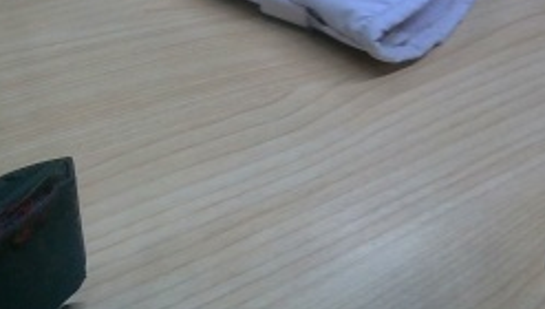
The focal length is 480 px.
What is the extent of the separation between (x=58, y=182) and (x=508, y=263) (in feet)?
0.413

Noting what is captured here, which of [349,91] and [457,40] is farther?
[457,40]

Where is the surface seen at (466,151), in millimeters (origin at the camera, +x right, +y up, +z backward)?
(71, 1, -176)

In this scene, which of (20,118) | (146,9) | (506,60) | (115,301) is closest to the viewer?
(115,301)

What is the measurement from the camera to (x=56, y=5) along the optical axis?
25.0cm

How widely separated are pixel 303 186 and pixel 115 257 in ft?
0.208

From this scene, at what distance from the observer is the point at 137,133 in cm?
17.8

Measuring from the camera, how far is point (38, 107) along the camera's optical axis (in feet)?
0.620

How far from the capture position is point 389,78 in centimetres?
20.8

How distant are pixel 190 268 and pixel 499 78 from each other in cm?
15.7

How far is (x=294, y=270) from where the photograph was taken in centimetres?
13.7

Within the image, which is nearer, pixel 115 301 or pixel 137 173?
pixel 115 301

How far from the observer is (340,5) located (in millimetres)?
202

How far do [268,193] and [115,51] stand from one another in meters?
0.110

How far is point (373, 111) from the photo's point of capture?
0.627 feet

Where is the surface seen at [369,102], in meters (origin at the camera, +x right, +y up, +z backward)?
(0.040, 0.021, -0.196)

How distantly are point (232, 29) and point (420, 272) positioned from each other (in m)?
0.150

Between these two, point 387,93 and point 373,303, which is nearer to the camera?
point 373,303

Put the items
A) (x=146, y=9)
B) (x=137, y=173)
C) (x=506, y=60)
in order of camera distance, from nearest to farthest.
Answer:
1. (x=137, y=173)
2. (x=506, y=60)
3. (x=146, y=9)

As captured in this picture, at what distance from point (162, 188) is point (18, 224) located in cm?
9.3

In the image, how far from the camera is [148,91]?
0.197 m

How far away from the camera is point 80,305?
5.04 inches

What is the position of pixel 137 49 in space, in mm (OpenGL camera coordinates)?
(-62, 48, -220)
